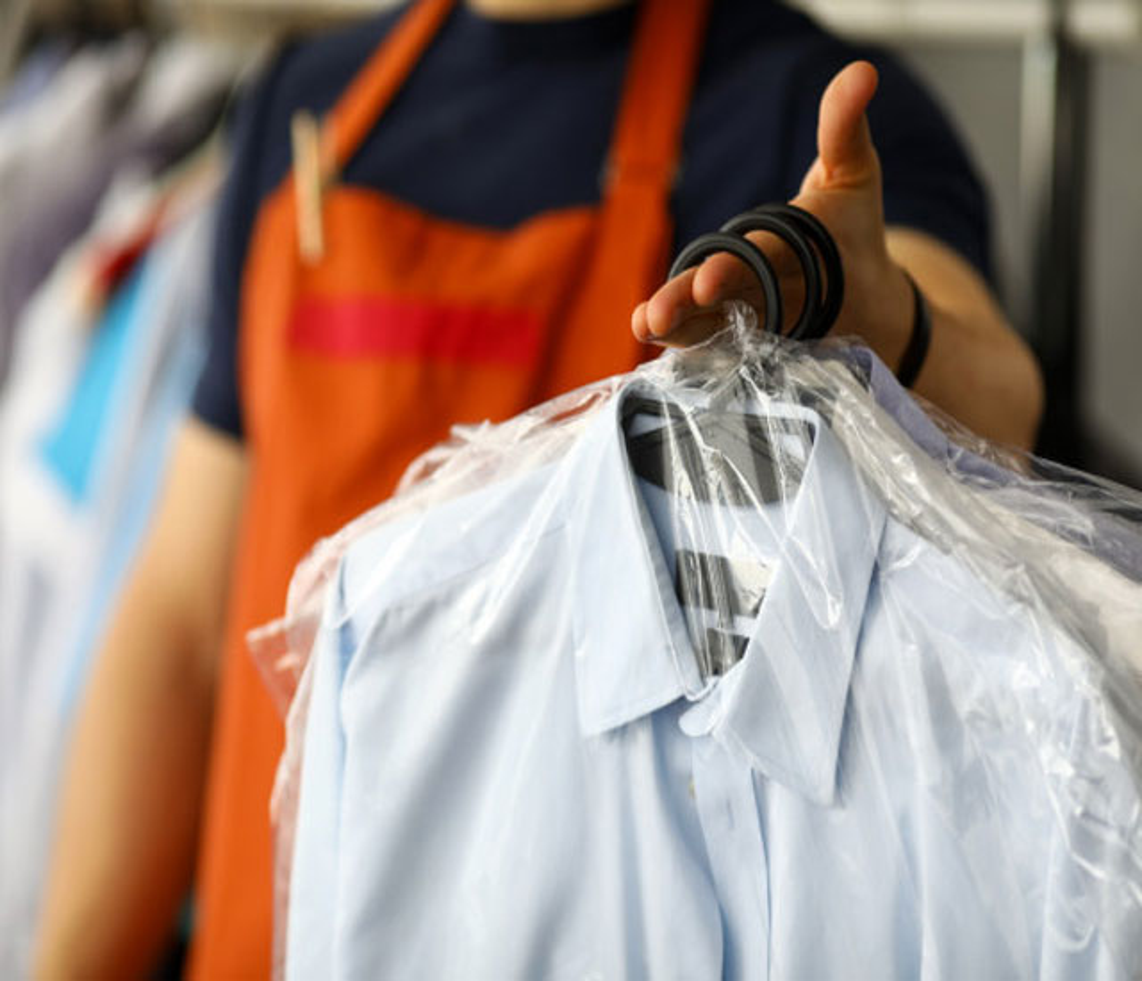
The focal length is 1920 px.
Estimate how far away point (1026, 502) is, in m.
0.779
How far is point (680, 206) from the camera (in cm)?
106.4
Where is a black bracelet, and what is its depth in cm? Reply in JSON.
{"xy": [916, 339], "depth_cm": 82.7}
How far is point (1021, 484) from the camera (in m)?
0.788
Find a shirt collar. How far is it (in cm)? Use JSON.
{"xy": [786, 628], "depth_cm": 80.3}
